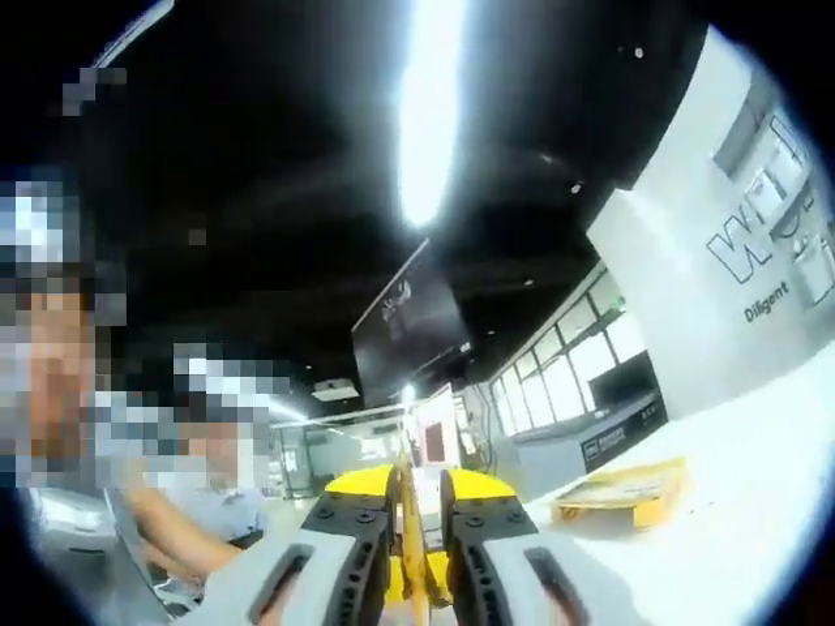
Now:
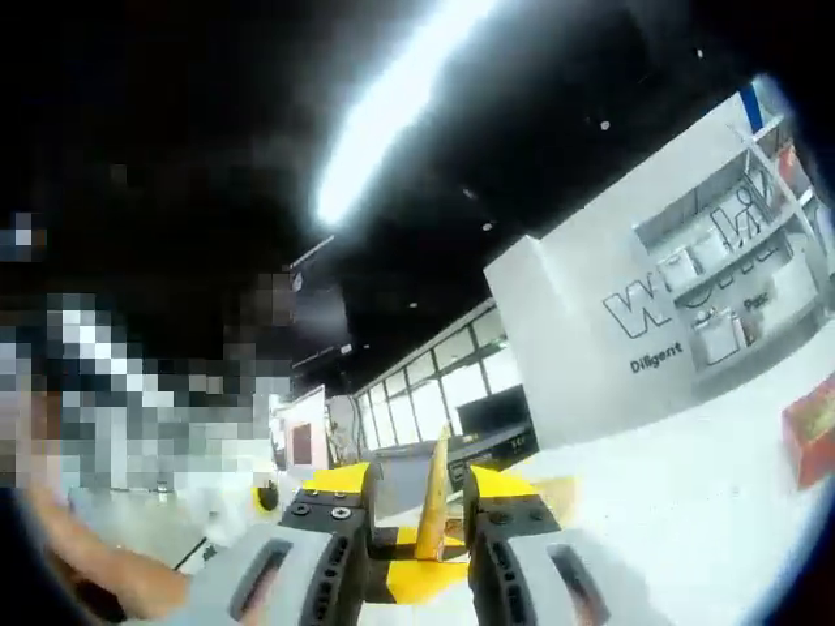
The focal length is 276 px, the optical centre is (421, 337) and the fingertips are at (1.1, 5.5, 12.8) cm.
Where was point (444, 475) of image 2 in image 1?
[578, 457]
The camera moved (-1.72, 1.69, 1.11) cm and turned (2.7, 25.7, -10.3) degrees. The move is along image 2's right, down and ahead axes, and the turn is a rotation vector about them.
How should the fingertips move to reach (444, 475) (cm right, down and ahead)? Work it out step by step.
Same point in image 1: (578, 457)
Lens distortion: too large to triangulate
Depth ≈ 11.0 cm
Right of the camera ≈ 1.0 cm
Down from the camera ≈ 6.1 cm
Offset = (right, down, depth) - fingertips = (1.0, 6.1, 11.0) - (1.1, 5.5, 12.8) = (-0.1, 0.6, -1.8) cm
Between the fingers? yes
